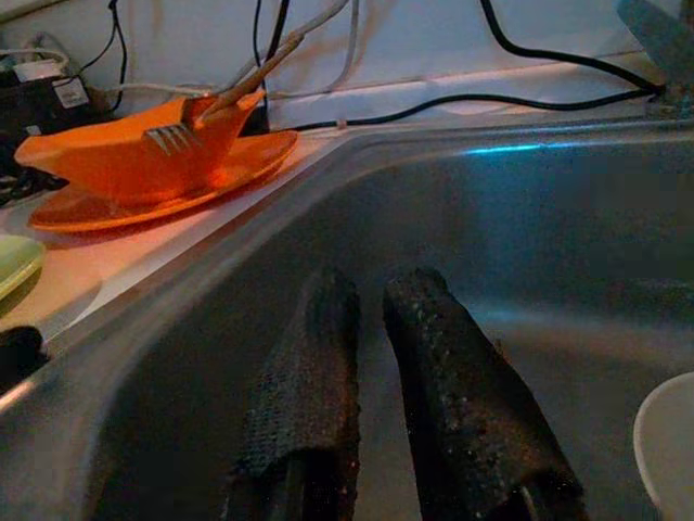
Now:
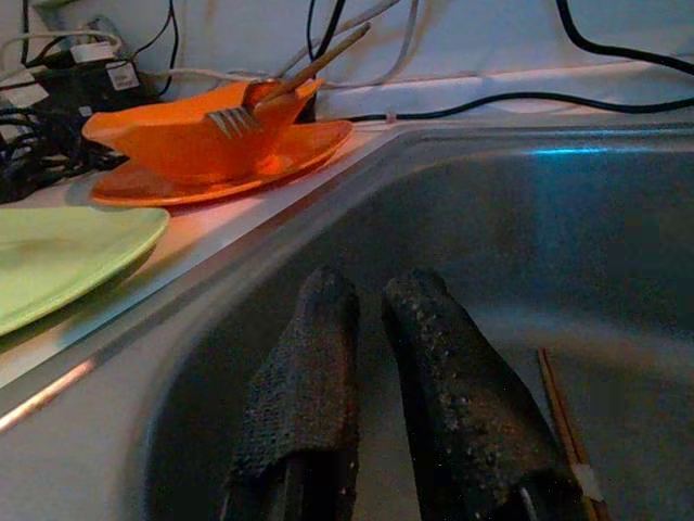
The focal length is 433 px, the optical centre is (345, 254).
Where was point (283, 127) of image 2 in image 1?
[229, 140]
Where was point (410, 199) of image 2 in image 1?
[360, 202]
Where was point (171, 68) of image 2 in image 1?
[121, 84]
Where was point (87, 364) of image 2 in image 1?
[27, 384]
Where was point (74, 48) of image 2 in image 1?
[17, 66]
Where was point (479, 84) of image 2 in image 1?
[424, 88]
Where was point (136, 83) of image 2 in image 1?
[85, 99]
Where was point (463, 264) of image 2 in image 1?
[417, 262]
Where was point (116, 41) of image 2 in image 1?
[62, 58]
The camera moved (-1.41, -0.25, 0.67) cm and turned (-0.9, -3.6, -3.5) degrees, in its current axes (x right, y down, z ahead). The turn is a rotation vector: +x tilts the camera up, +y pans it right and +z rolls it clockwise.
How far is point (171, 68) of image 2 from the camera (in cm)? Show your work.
In image 1: (121, 84)
Lens distortion: small
Corrected for the turn = (121, 84) rotated by (0.9, 3.6, 3.5) degrees = (164, 69)
Disparity in x = 164 − 171 = -7 px, too small to triangulate
Estimated depth ≈ 60.0 cm
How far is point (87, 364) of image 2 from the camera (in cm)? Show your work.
In image 1: (27, 384)
Lens distortion: small
Corrected for the turn = (27, 384) rotated by (0.9, 3.6, 3.5) degrees = (62, 353)
Disparity in x = 62 − 87 = -25 px
Pixels from centre = 62 − 345 = -283 px
Depth = (focal length × move right − pixels from centre × move ahead) ÷ disparity = (433 × (-1.41) − (-283) × 0.67) ÷ (-25) = (-610.53 − (-189.61)) ÷ (-25) = -420.92 ÷ (-25) = 16.8 cm
